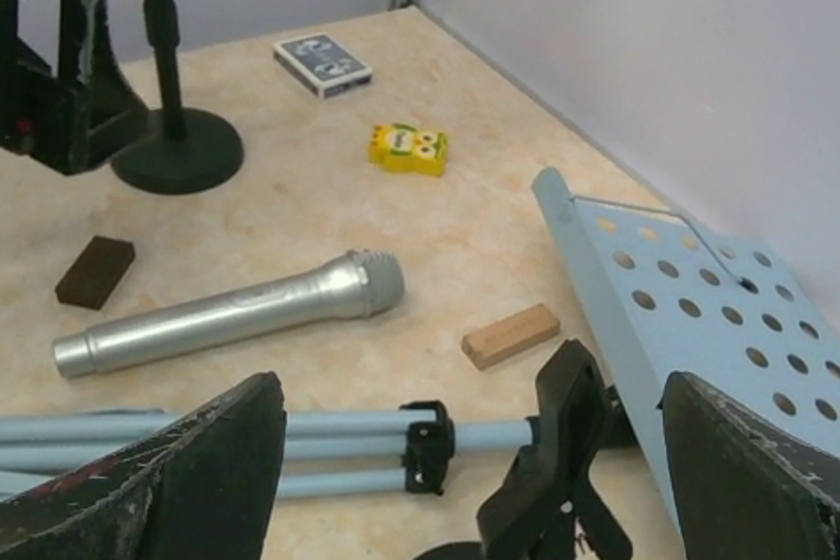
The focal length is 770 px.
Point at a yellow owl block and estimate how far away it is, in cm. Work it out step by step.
Location: (408, 149)
Opposite edges: (369, 143), (446, 153)
Size in the image = √((446 − 369)² + (153 − 143)²) = 78 px
Real size ≈ 7.1 cm
Depth = focal length × real size ÷ size in the image = 770 × 7.1 ÷ 78 = 70.1 cm
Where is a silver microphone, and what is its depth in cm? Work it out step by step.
Location: (351, 287)
Opposite edges: (55, 360), (400, 274)
Size in the image = √((400 − 55)² + (360 − 274)²) = 356 px
Real size ≈ 22.9 cm
Depth = focal length × real size ÷ size in the image = 770 × 22.9 ÷ 356 = 49.5 cm
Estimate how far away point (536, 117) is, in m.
0.811
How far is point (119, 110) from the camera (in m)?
0.436
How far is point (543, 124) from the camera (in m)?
0.805
